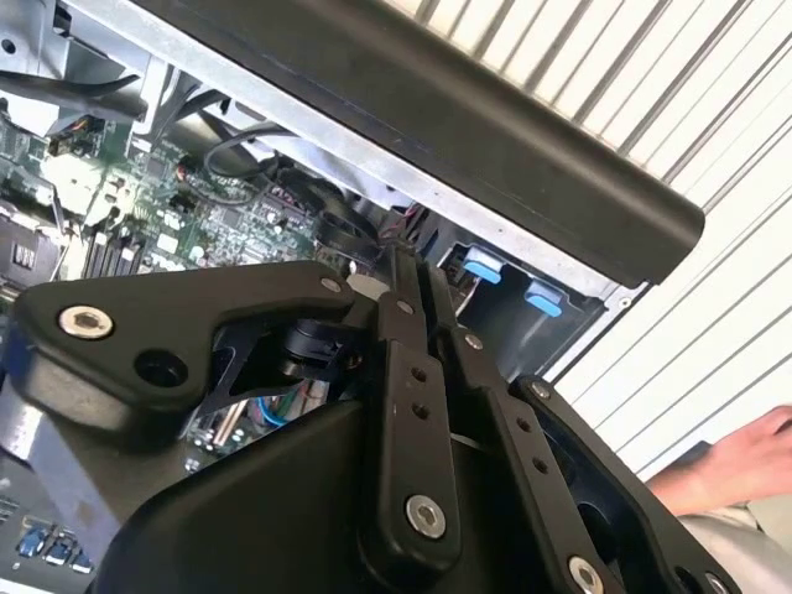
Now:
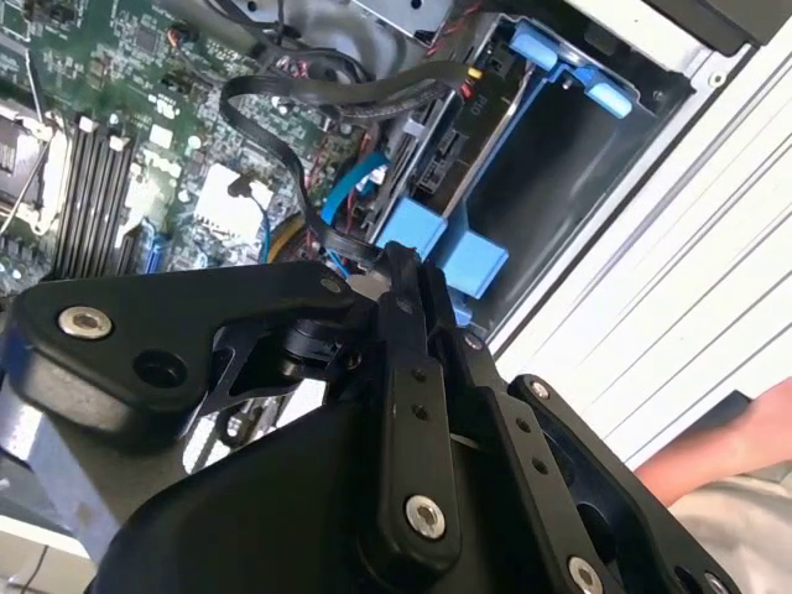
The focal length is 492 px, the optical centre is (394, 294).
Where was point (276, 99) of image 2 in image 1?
[272, 216]
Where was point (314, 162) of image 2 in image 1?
hidden
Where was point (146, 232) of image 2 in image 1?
hidden
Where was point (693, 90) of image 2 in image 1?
[607, 309]
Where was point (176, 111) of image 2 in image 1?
[181, 224]
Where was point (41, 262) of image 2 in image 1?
hidden
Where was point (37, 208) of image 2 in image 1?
hidden
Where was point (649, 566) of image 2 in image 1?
on the gripper
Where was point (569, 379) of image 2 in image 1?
hidden
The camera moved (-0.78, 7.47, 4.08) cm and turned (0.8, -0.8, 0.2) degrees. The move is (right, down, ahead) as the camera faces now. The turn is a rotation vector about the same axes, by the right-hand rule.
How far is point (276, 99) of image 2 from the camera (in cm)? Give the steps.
Same point in image 1: (272, 216)
Lens distortion: small
Without the rotation = (272, 216) rotated by (-0.8, 0.8, -0.2) degrees = (279, 224)
Shift in y = 224 - 99 = 125 px
Pixels from centre = 224 - 294 = -70 px
Depth = (focal length * move down - pixels from centre * move ahead) / shift = (492 * 7.47 - (-70) * 4.08) / 125 = (3675.24 - (-285.6)) / 125 = 3960.84 / 125 = 31.7 cm
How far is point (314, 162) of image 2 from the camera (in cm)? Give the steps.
Same point in image 1: hidden, so can't triangulate
Depth ≈ 32.9 cm
